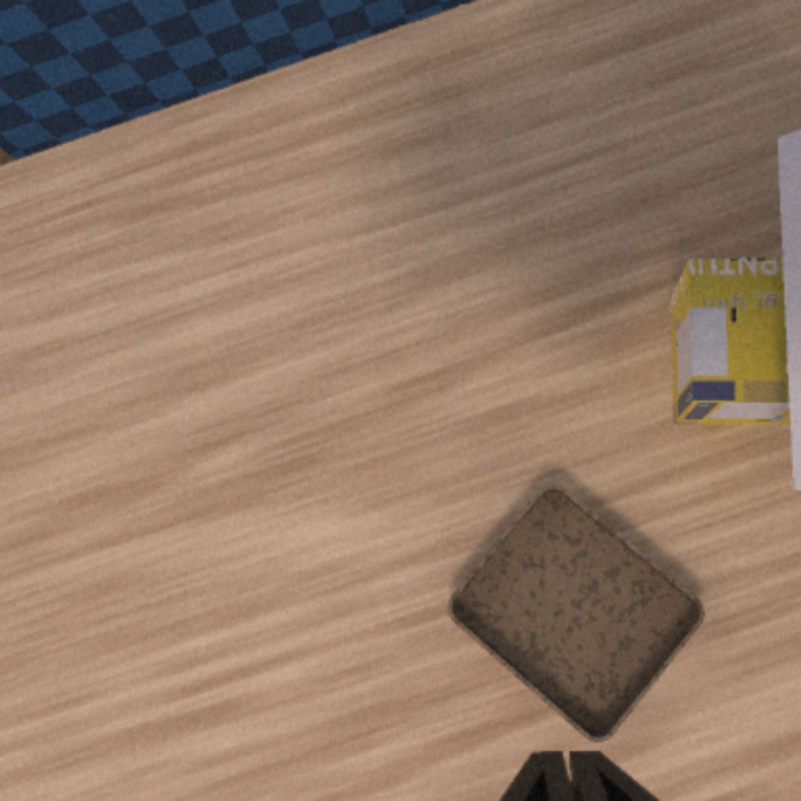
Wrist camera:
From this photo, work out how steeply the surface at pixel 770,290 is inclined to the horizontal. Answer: 0°.
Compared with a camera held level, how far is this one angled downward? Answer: 77°.
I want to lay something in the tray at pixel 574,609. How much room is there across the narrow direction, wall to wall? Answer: 0.060m.
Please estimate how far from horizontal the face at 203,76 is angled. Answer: 90°.
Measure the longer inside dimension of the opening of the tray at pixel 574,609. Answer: 0.071m.
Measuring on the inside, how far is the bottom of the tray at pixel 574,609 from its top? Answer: 0.015m.
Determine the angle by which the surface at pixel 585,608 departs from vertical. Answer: 90°.
